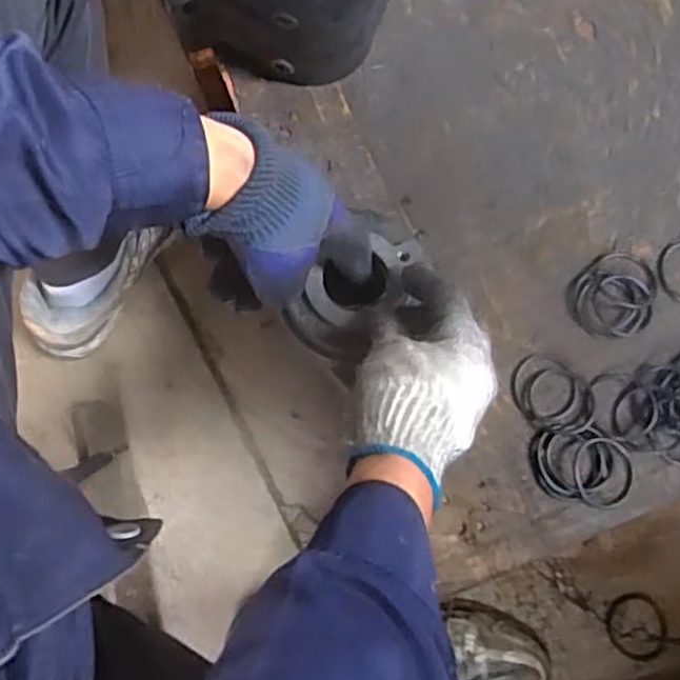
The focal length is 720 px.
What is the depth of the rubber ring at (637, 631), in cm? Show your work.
Edges: (638, 591), (638, 663)
True size ≈ 6.4 cm
Apparent size = 663 − 591 = 72 px
Distance from the camera = focal length × true size / apparent size = 720 × 6.4 / 72 = 64.0 cm
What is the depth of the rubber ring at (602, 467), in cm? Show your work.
Edges: (601, 435), (601, 508)
True size ≈ 5.6 cm
Apparent size = 508 − 435 = 73 px
Distance from the camera = focal length × true size / apparent size = 720 × 5.6 / 73 = 55.2 cm
